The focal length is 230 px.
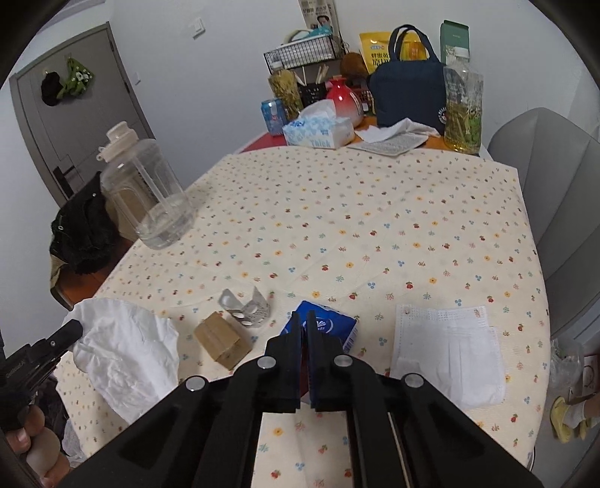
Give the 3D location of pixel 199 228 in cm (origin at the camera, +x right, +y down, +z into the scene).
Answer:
(-16.9, -4.9, 36.0)

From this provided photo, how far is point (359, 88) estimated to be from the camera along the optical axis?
591 millimetres

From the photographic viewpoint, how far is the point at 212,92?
890mm

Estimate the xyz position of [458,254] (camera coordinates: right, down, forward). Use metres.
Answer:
(0.172, -0.003, 0.209)

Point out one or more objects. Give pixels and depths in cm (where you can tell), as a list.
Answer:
- table (413, 195): 28.7 cm
- wire basket (304, 51)
- navy bag (407, 94): 38.0 cm

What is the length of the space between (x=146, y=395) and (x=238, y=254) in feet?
0.66

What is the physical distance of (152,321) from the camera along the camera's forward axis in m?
0.17

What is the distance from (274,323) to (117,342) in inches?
6.17

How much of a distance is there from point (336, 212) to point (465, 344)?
22.2 cm

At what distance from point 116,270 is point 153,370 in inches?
12.58

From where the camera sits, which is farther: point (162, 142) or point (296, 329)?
point (162, 142)

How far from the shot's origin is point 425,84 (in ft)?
1.11

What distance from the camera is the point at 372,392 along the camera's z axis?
60mm

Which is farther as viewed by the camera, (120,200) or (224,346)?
(120,200)

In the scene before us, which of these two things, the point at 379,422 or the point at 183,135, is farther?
the point at 183,135

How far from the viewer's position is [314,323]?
4.29 inches

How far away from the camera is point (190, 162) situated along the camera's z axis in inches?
53.97

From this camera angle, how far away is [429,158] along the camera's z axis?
34.2 cm
